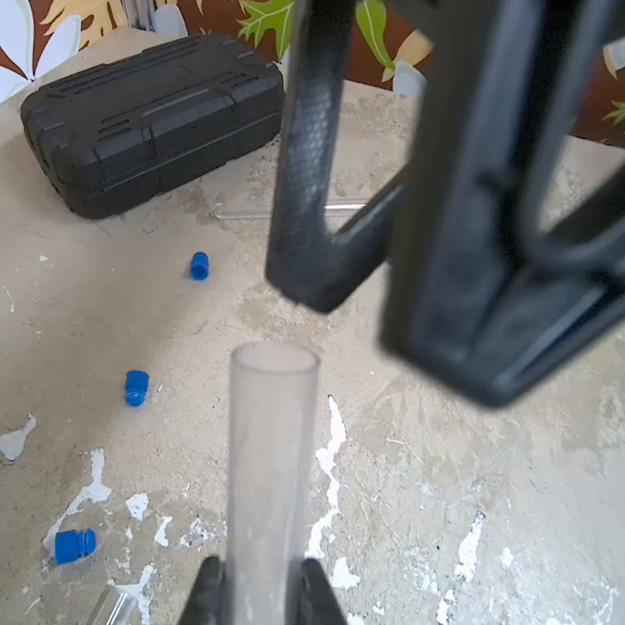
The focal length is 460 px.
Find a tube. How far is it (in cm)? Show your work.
Position in the image: (269, 589)
Endpoints: (228, 540), (303, 544)
Apparent size = sqrt((303 - 228)^2 + (544 - 540)^2) = 75 px
Actual size: about 1.4 cm
Distance = focal length * actual size / apparent size = 460 * 1.4 / 75 = 8.6 cm
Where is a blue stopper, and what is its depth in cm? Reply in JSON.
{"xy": [136, 378], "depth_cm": 32.1}
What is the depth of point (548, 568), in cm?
26.4
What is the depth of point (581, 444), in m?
0.308
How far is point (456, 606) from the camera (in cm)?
25.3
